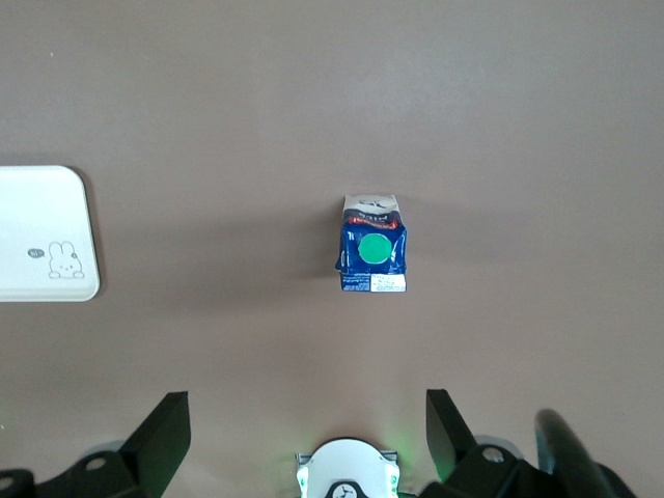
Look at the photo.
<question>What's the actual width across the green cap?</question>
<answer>35 millimetres.</answer>
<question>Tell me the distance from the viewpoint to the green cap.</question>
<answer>429 millimetres.</answer>
